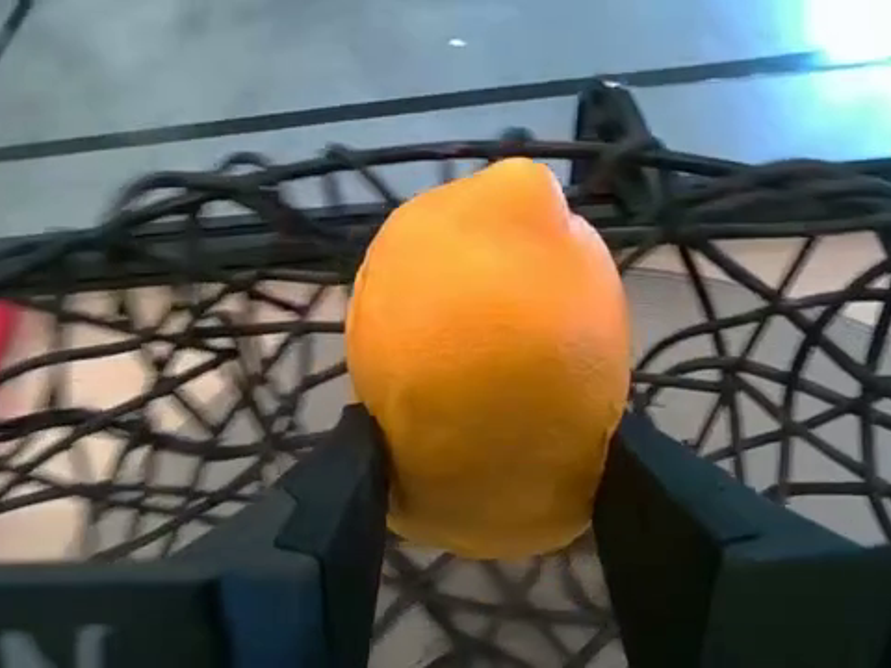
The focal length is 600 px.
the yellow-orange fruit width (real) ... 4.4 centimeters.
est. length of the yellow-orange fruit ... 6.4 centimeters.
